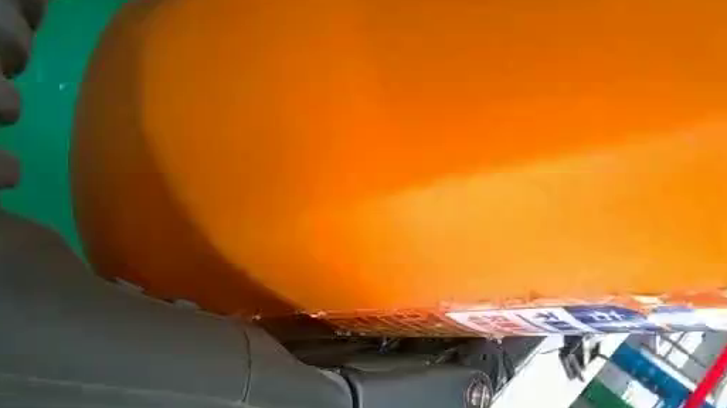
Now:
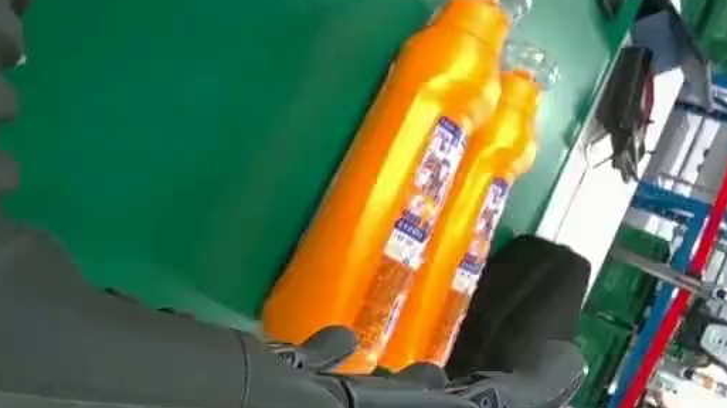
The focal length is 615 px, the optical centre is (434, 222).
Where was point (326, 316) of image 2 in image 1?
out of view
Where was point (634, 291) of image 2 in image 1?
out of view
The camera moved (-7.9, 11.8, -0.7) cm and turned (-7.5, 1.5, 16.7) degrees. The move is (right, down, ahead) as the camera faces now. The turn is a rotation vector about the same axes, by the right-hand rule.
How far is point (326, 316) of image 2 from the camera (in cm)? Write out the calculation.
Same point in image 1: out of view, so can't triangulate
Depth ≈ 38.6 cm
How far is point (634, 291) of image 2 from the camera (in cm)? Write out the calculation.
Same point in image 1: out of view, so can't triangulate
Depth ≈ 267.4 cm
